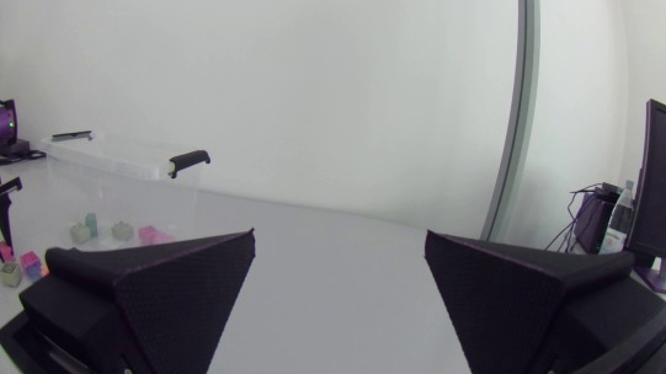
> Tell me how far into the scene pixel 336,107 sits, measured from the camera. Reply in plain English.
The depth of pixel 336,107 is 29.9 inches.
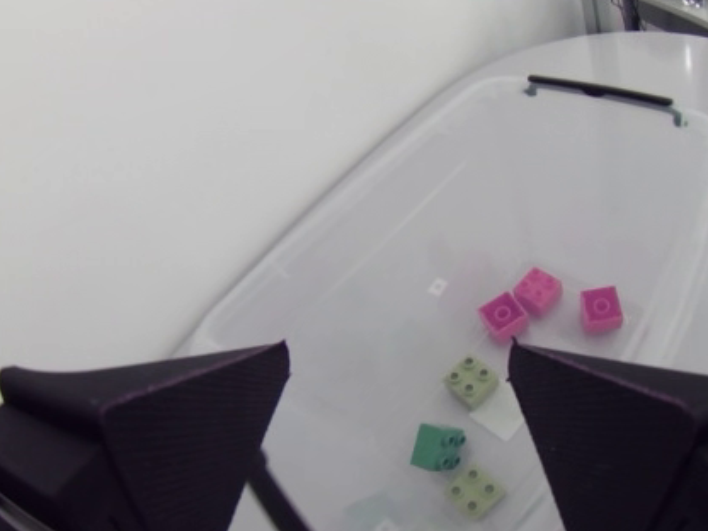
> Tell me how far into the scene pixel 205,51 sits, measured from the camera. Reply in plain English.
The depth of pixel 205,51 is 15.8 inches.
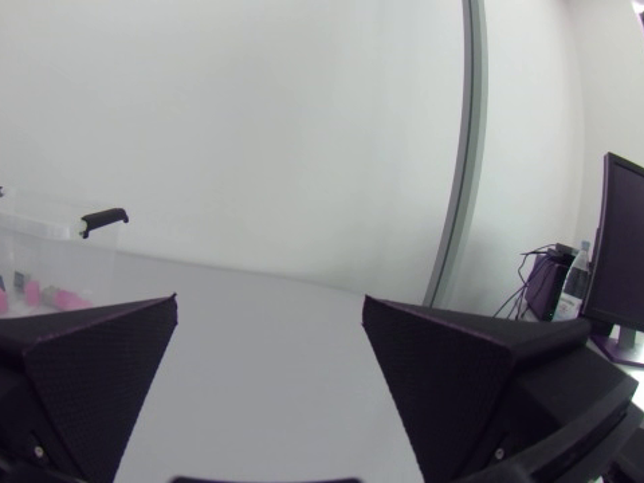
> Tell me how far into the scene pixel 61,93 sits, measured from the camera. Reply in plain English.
The depth of pixel 61,93 is 20.5 inches.
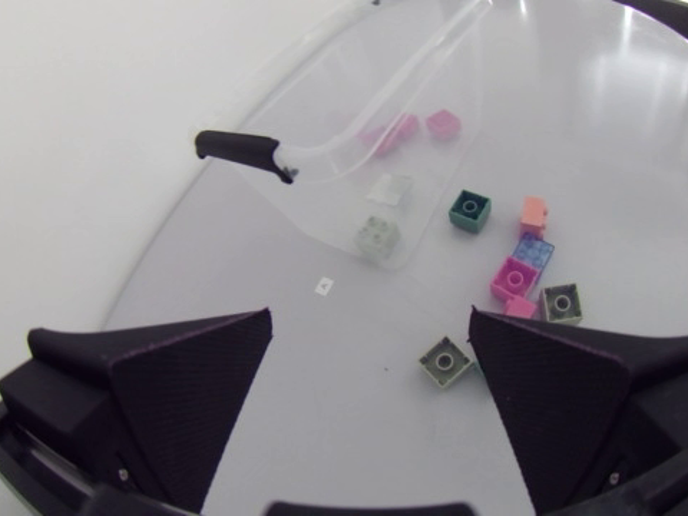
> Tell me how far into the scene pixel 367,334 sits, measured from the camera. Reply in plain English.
The depth of pixel 367,334 is 11.4 inches.
